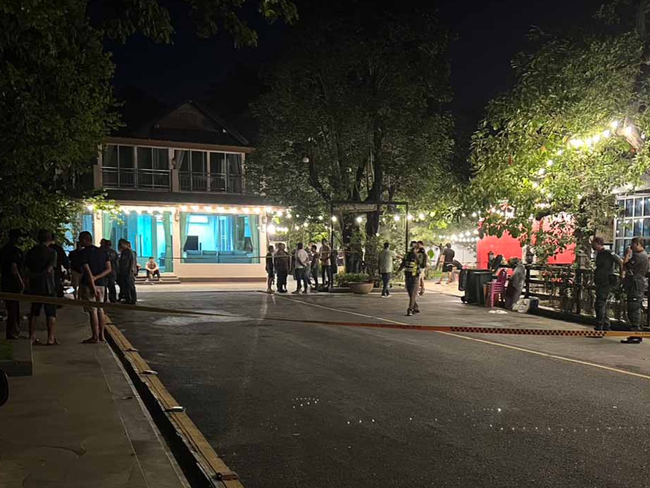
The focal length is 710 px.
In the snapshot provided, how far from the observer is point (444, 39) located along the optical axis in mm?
30502

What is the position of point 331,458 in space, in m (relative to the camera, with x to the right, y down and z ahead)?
(0.06, 1.77, 5.82)

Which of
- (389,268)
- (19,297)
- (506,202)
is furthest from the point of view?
(389,268)

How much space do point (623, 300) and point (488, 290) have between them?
535cm

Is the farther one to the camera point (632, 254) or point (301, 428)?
point (632, 254)

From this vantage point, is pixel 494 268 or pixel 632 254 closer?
pixel 632 254

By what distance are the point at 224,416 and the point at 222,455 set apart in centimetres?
136

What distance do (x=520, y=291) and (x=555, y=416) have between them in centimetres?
1197

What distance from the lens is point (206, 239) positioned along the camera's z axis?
36370 mm

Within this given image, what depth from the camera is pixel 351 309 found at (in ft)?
64.1

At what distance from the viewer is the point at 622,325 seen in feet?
47.9

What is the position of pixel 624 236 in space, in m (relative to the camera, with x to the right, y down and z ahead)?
(11.48, -0.28, 26.41)

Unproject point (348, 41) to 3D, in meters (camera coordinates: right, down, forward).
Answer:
(1.01, -8.30, 29.47)

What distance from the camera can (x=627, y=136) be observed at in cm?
1736

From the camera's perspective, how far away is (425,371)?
9.62m

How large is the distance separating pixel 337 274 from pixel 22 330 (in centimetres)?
1720

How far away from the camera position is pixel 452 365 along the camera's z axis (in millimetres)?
10035

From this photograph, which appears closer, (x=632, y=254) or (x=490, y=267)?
(x=632, y=254)

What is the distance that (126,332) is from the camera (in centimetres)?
1440

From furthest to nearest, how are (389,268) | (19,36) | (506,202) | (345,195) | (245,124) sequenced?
(245,124) > (345,195) > (389,268) > (506,202) > (19,36)

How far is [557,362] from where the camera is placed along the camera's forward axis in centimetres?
1027

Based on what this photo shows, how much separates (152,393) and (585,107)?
42.0 feet

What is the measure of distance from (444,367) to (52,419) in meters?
5.24
